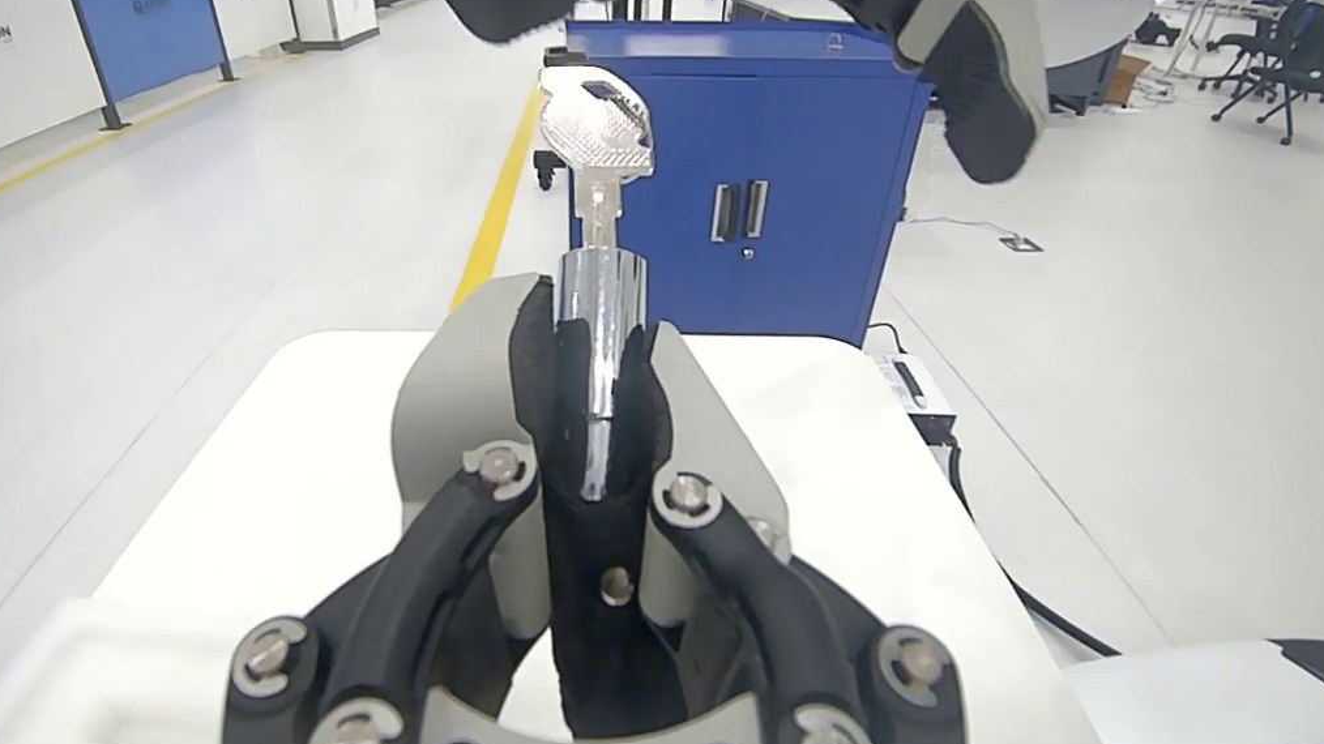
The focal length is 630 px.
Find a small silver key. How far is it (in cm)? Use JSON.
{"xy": [598, 125], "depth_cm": 14.5}
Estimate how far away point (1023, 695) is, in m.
0.337
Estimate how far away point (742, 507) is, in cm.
8.8
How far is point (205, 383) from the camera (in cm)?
155.3
